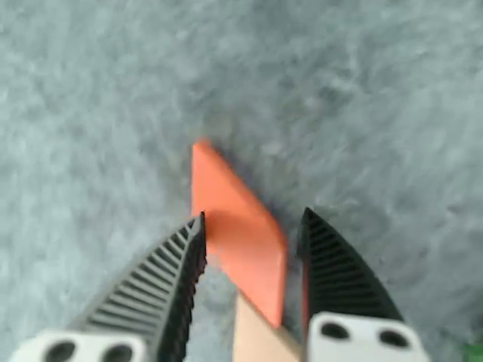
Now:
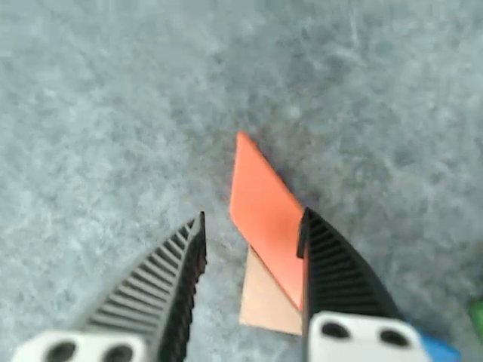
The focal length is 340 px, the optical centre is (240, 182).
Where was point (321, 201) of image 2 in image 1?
hidden
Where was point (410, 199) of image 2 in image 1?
[409, 244]
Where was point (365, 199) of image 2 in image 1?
[360, 244]
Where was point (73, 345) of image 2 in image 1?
on the gripper
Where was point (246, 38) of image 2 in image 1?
[224, 63]
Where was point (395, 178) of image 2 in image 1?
[393, 222]
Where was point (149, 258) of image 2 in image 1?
on the gripper
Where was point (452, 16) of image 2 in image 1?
[470, 38]
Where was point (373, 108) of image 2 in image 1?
[372, 146]
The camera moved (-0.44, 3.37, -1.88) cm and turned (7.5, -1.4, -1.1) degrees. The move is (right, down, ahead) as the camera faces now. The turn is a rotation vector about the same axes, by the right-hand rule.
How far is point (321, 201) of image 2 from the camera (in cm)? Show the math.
Match in image 1: hidden, so can't triangulate
Estimated depth: about 14.4 cm
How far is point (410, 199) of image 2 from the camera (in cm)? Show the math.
Match in image 1: (409, 244)
Lens distortion: small
Without the rotation = (409, 244) rotated by (-7.5, 1.4, 1.1) degrees = (424, 296)
Disparity in y = 296 - 199 = 97 px
Pixels from centre = 296 - 182 = 114 px
Depth = (focal length * move down - pixels from centre * move ahead) / disparity = (340 * 3.37 - 114 * (-1.88)) / 97 = (1145.8 - (-214.32)) / 97 = 1360.12 / 97 = 14.0 cm
